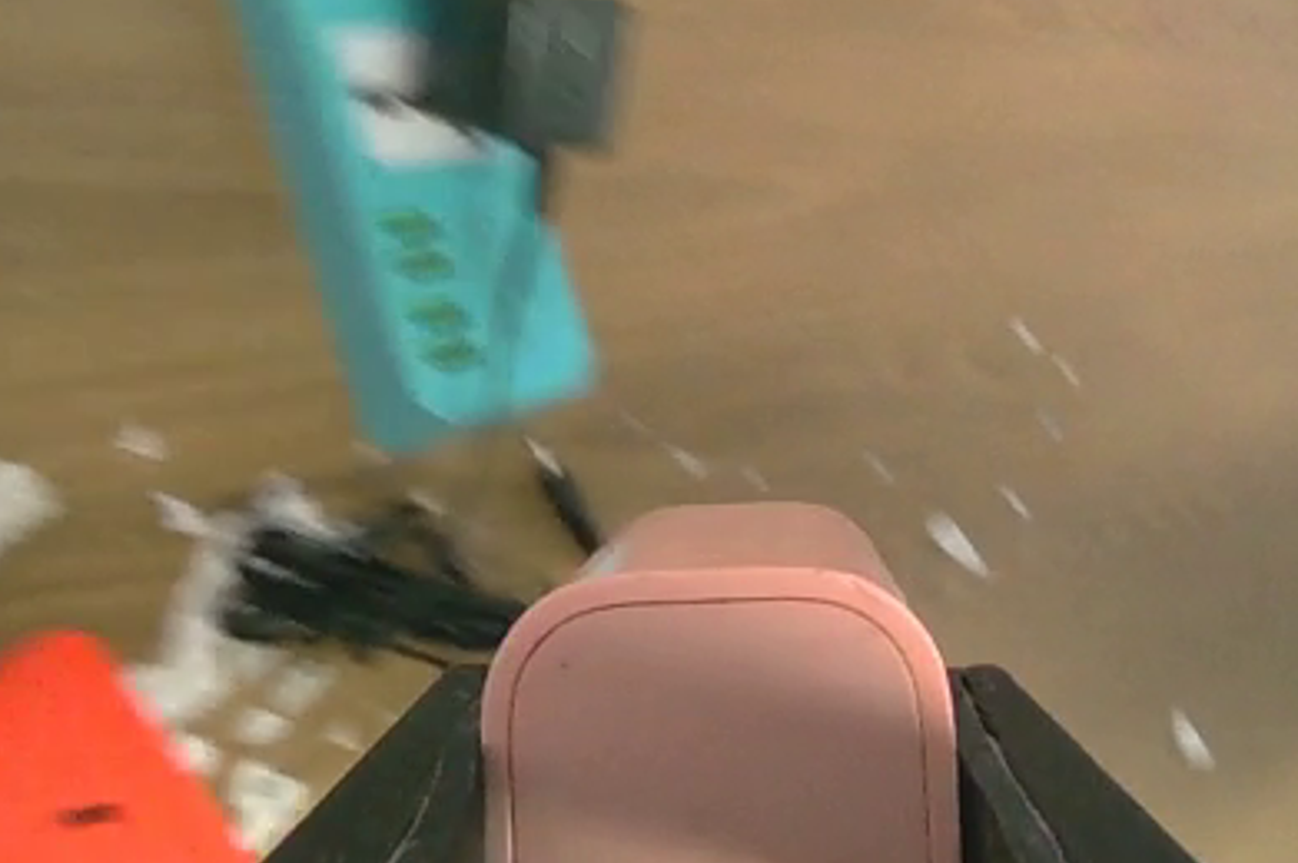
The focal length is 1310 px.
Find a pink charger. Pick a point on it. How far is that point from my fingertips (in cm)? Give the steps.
Where the fingertips would meet: at (726, 746), depth ≈ 9.5 cm
Pink charger: at (715, 715), depth ≈ 8.1 cm
Forward = object depth - fingertip depth = 8.1 - 9.5 = -1.4 cm
Right of the fingertips ≈ -0.1 cm
Down from the fingertips ≈ -0.7 cm
Distance = √(forward² + right² + down²) = √((-1.4)² + (-0.1)² + (-0.7)²) = 1.6 cm
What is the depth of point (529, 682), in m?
0.082
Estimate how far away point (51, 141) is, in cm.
28.5
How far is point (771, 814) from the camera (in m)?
0.080
